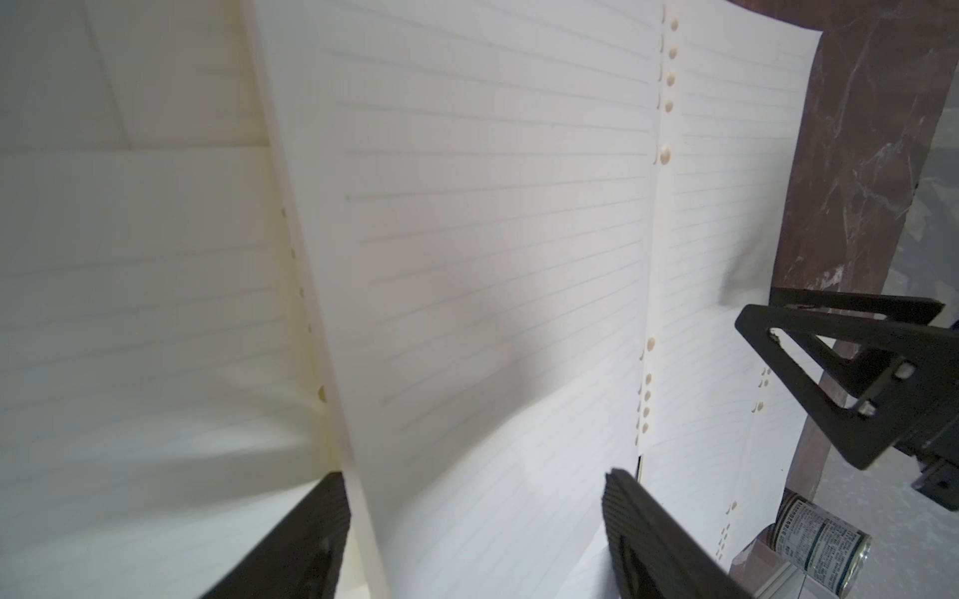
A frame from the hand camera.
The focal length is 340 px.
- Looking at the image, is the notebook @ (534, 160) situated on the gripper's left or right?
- Right, I think.
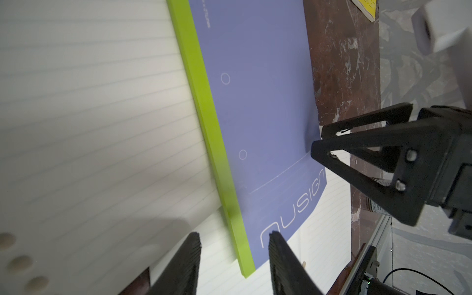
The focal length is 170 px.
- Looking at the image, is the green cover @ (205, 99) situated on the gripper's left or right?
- Left, I think.
